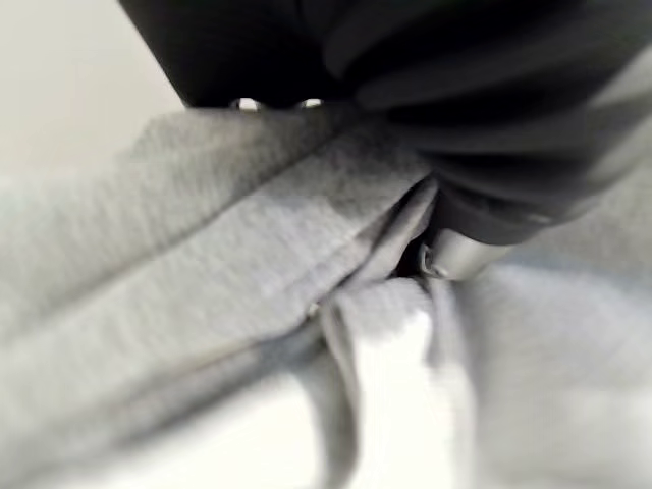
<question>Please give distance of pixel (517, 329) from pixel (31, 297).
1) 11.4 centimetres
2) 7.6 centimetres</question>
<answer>1) 11.4 centimetres</answer>
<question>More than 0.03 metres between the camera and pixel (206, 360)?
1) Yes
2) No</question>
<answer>1) Yes</answer>
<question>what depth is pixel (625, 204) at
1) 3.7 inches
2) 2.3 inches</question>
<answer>1) 3.7 inches</answer>
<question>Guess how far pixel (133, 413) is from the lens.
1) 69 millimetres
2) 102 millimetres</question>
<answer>1) 69 millimetres</answer>
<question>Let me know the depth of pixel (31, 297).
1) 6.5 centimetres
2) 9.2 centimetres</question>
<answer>1) 6.5 centimetres</answer>
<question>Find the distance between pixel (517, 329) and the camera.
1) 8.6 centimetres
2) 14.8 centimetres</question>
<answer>1) 8.6 centimetres</answer>
